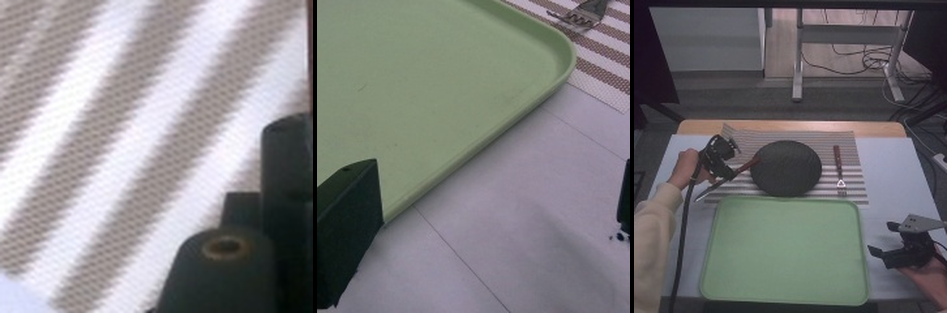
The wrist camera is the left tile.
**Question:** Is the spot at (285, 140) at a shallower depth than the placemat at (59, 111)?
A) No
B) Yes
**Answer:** B

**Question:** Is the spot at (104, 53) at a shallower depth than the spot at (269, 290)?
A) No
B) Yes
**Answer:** A

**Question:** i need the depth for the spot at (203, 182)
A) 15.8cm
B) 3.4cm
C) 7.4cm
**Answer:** A

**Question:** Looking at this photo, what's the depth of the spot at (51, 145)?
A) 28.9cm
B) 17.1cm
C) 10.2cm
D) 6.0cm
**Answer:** B

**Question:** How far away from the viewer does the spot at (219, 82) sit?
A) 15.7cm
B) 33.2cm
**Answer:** A

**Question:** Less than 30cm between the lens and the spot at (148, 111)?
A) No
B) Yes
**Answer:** B

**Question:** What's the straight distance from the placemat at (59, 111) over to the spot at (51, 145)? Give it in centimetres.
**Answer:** 1.0cm.

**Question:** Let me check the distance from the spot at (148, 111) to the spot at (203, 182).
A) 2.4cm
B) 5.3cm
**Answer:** A

